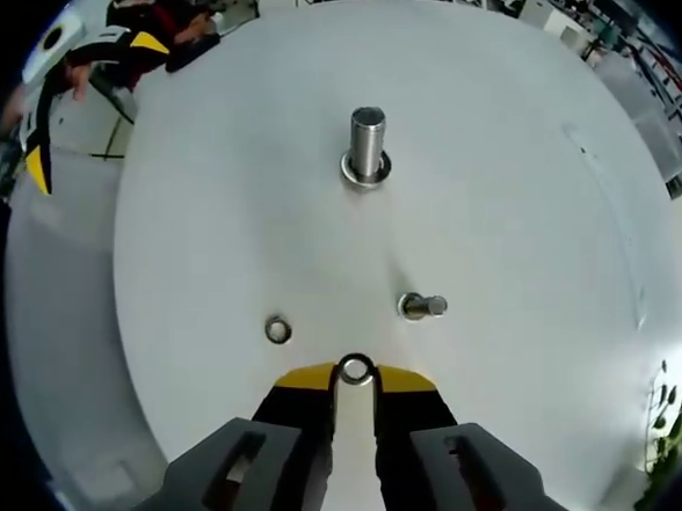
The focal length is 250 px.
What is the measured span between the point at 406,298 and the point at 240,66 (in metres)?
0.342

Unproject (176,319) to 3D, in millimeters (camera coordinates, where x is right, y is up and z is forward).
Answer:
(-135, -51, 165)

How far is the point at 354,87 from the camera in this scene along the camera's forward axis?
8.20 inches

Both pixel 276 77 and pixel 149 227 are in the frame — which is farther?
pixel 276 77

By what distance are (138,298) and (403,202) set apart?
0.819 feet

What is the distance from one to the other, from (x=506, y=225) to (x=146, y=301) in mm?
318

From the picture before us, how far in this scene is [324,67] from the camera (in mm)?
220

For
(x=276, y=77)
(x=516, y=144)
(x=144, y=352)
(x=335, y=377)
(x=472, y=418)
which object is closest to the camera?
(x=335, y=377)

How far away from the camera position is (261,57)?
23.8 cm

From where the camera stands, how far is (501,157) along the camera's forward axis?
0.182 metres

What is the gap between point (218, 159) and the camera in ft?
0.646

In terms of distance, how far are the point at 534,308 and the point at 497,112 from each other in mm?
205

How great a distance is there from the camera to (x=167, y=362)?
0.515 ft

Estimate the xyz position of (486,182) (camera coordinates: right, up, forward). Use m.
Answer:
(0.123, 0.063, 0.176)

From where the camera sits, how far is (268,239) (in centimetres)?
17.5

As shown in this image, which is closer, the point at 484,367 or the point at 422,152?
the point at 484,367

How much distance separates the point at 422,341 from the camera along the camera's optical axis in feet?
0.498

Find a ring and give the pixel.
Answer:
(357, 370)
